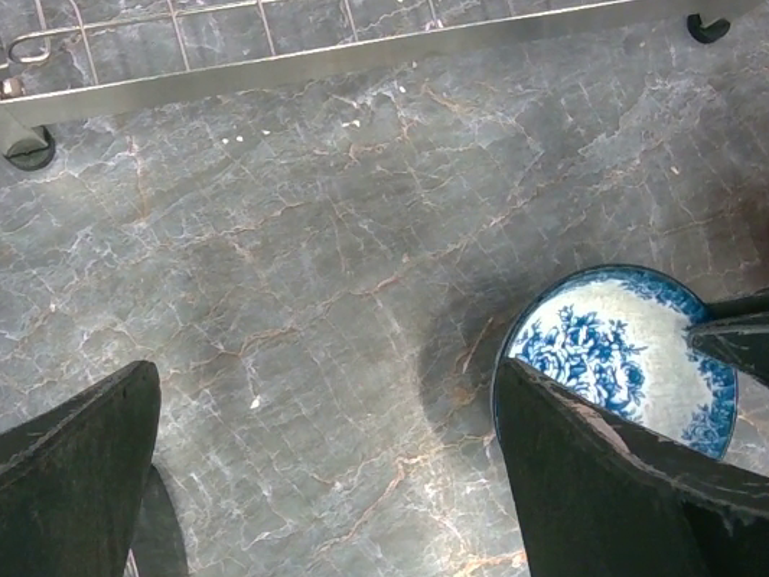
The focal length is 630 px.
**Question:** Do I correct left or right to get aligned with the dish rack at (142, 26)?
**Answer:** left

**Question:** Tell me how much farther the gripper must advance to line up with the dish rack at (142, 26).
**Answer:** about 21.9 cm

